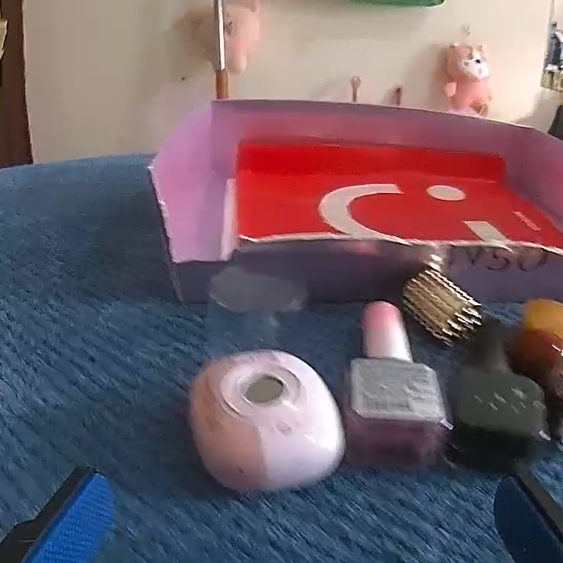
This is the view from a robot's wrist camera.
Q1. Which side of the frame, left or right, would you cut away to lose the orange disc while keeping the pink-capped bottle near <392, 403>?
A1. right

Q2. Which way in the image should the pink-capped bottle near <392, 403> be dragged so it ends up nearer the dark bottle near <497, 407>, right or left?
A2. right

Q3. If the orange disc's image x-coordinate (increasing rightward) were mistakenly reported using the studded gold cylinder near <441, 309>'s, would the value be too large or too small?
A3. too small

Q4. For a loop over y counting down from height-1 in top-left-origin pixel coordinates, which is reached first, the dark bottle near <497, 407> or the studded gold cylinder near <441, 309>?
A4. the dark bottle

